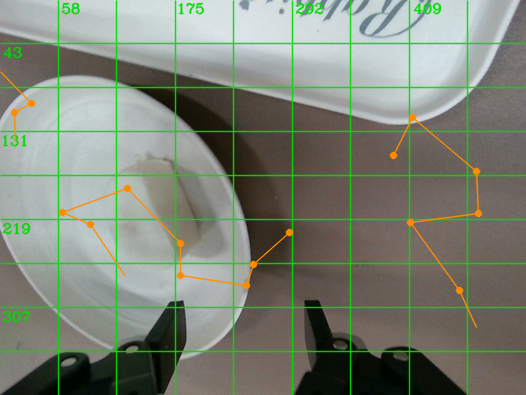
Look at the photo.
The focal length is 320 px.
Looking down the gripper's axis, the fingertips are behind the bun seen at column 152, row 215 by 2.4cm.
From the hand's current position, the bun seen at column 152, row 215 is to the left.
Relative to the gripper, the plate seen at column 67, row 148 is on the left.
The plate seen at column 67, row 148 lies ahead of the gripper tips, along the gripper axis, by 6.7cm.
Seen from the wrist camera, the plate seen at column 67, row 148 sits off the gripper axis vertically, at 8.8cm up.
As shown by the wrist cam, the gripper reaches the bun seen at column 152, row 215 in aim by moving up.
